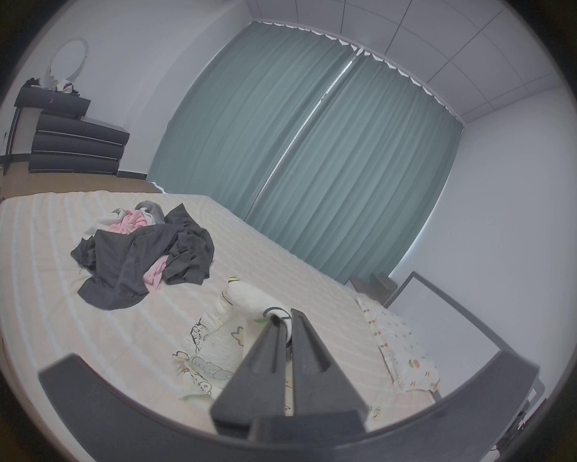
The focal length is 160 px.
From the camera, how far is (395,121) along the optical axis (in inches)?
48.26

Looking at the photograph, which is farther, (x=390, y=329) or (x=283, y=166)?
(x=283, y=166)

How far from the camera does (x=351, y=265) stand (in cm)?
156.7

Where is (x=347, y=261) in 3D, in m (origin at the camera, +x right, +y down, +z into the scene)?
(0.630, 0.320, 1.553)

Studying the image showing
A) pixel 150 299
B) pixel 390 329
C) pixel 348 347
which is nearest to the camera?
pixel 150 299

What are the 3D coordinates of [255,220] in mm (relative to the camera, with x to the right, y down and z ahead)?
(-325, -102, 1578)

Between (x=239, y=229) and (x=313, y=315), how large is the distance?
2.464ft

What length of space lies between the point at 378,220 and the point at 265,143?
1.381 metres

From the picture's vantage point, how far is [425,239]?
125.5 cm

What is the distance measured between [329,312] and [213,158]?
1.781 metres

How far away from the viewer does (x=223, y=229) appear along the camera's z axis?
3.056 feet

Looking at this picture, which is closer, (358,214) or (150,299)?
(150,299)

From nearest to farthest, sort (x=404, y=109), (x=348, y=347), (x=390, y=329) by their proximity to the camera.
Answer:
(x=348, y=347)
(x=390, y=329)
(x=404, y=109)

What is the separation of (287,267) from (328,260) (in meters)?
0.732

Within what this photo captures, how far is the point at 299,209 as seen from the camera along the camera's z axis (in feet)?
4.955

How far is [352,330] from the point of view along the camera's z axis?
2.262 ft

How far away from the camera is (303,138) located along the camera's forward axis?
138.7 centimetres

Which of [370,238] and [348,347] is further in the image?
[370,238]

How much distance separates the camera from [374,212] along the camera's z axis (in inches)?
56.43

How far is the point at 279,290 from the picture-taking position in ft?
2.311

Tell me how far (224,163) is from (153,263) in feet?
4.753

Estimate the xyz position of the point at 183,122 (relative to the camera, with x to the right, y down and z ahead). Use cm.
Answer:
(-130.9, -136.5, 148.3)

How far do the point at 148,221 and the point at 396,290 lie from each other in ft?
5.997
